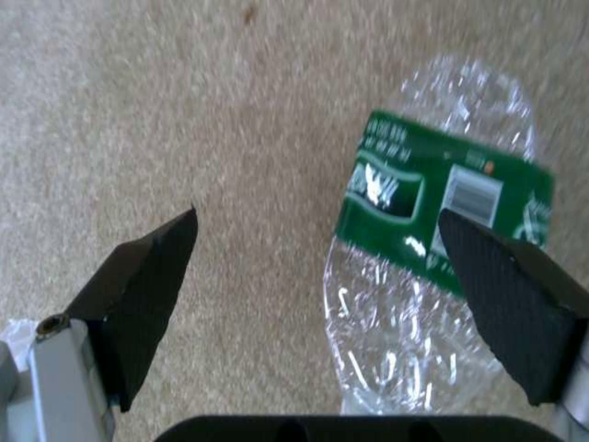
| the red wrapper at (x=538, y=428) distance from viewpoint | not in view |
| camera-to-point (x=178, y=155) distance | 23.3 cm |
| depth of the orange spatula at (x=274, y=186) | not in this picture |
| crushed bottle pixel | (x=429, y=247) |
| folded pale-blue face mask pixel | not found |
